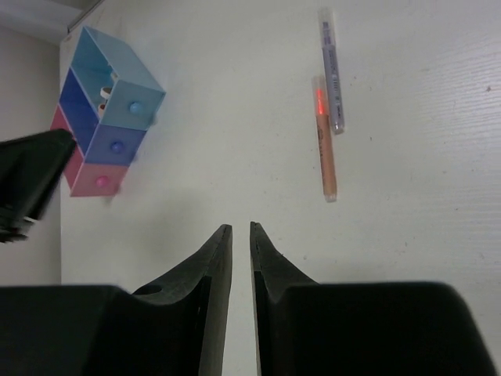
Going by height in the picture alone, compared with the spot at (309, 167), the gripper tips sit lower.
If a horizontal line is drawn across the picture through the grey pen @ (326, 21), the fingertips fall below it.
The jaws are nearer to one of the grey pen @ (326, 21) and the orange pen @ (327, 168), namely the orange pen.
